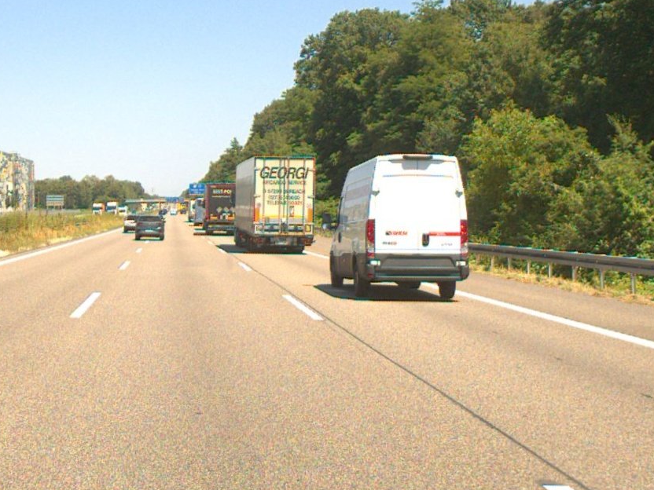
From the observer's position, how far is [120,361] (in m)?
13.6

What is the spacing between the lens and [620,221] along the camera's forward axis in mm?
35684

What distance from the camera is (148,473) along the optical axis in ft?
25.3

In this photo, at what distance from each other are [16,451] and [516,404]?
4.45 meters

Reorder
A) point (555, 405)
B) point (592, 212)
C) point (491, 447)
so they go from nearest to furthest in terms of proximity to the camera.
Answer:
point (491, 447) < point (555, 405) < point (592, 212)

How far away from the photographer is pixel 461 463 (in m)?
8.25

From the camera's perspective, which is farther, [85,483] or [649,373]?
[649,373]

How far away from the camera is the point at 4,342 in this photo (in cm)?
1552

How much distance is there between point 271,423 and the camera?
32.3 feet

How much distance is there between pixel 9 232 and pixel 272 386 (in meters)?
49.8

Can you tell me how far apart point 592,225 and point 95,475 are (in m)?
30.2

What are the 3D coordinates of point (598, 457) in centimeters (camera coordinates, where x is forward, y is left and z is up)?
(862, -177, -133)

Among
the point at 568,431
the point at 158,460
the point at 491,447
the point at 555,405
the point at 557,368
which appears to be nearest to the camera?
the point at 158,460

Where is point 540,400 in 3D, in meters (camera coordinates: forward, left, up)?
(11.32, -1.84, -1.28)

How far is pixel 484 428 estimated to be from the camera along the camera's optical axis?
384 inches

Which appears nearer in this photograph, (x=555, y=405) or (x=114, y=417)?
(x=114, y=417)

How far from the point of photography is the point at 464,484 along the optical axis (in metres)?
7.78

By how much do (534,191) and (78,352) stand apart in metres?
32.5

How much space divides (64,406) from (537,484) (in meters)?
4.30

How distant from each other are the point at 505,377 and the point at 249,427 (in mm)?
4082

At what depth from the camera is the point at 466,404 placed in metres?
10.9

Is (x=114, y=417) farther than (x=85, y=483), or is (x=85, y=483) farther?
(x=114, y=417)

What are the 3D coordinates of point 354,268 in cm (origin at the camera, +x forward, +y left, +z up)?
(2587, -55, -44)
